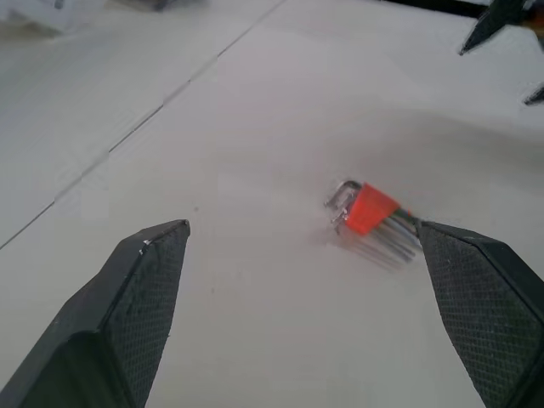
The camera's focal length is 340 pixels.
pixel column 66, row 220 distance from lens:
204 mm.
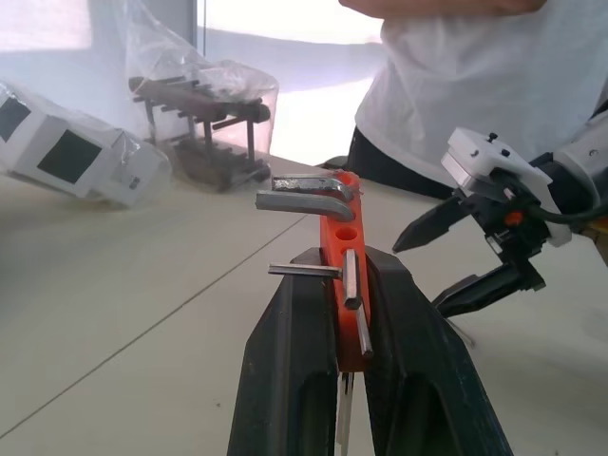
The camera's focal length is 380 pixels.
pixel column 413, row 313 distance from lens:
68 mm.
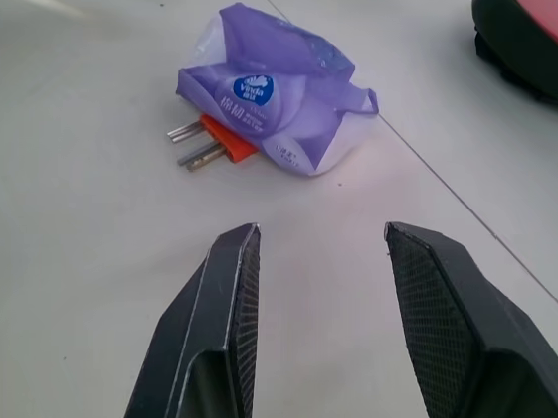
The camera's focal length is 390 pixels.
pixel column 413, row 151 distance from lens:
331 mm.
